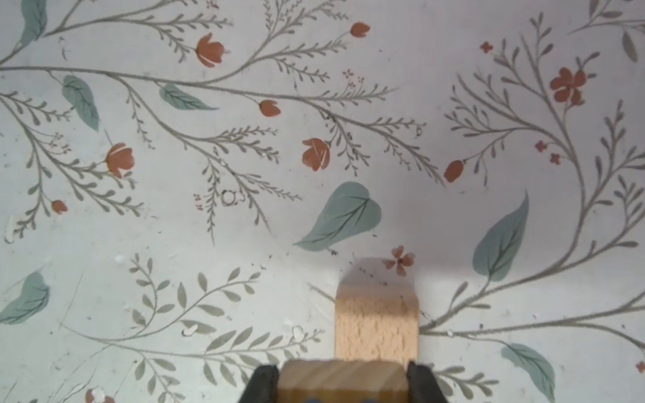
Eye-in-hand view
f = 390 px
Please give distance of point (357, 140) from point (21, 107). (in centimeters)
13.5
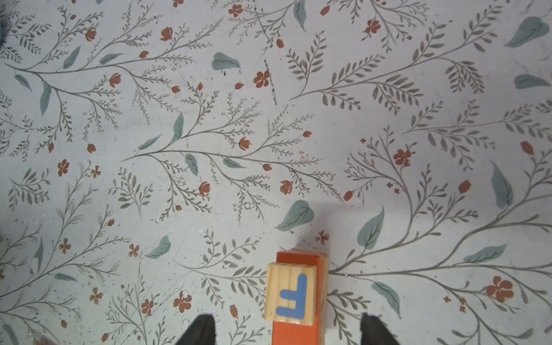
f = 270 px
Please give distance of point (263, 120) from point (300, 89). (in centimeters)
4.3
